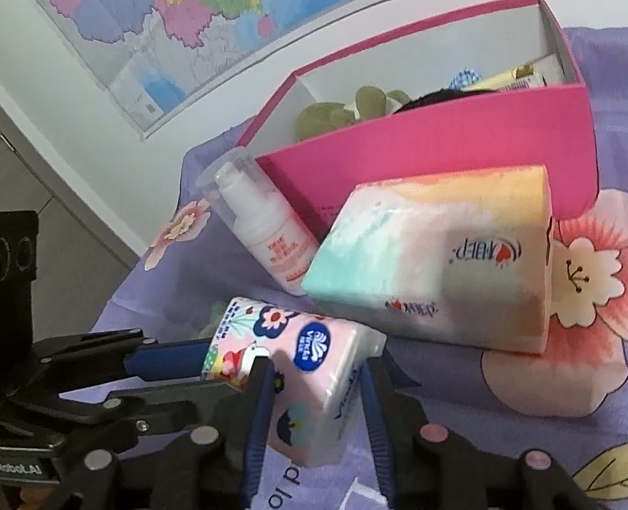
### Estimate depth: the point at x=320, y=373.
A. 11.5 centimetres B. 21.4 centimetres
A.

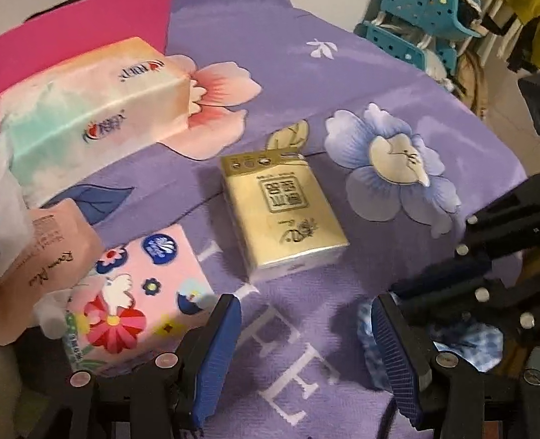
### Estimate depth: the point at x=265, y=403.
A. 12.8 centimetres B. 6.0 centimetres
A.

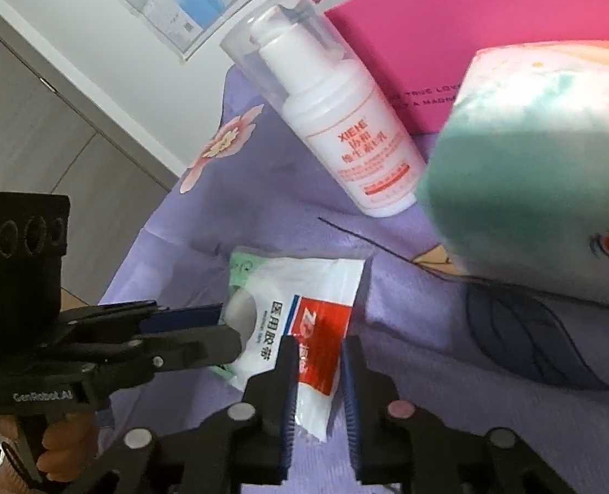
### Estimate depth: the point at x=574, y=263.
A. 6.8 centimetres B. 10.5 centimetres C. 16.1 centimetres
A.

